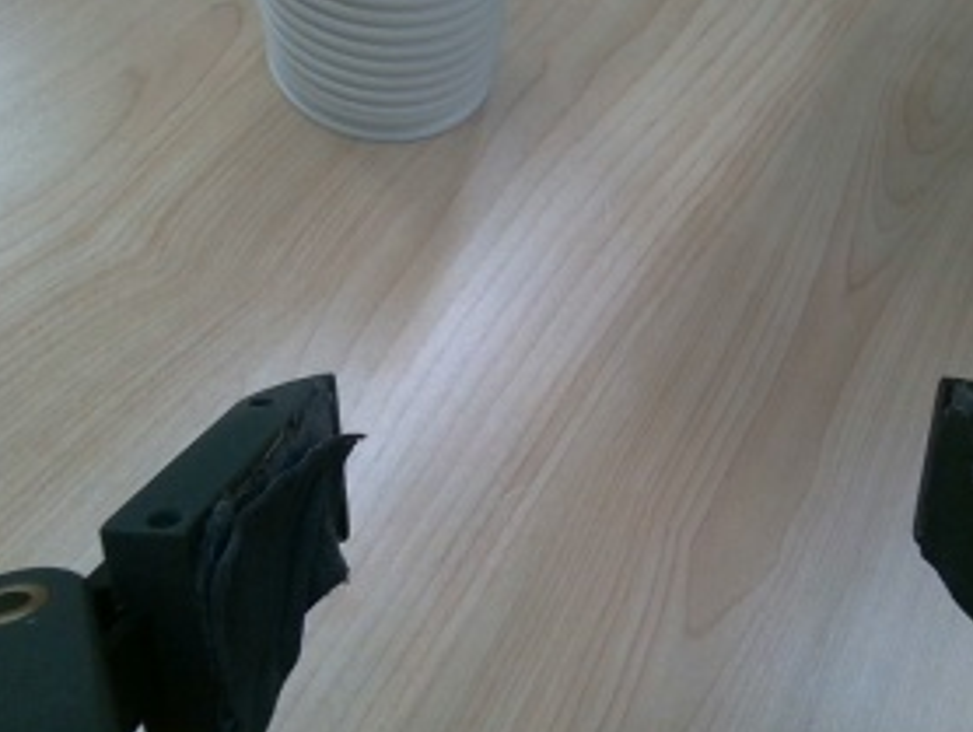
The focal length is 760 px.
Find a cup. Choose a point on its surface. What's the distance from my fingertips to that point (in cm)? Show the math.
Where the fingertips would meet: pixel (621, 460), depth ~ 11.4 cm
Cup: pixel (383, 54), depth ~ 20.9 cm
Forward = object depth - fingertip depth = 20.9 - 11.4 = 9.5 cm
Right of the fingertips ~ -5.8 cm
Down from the fingertips ~ -10.6 cm
Total distance = sqrt(forward**2 + right**2 + down**2) = sqrt(9.5**2 + (-5.8)**2 + (-10.6)**2) = 15.4 cm
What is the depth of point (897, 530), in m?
0.214
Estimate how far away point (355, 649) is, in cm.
17.4
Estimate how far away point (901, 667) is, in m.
0.198
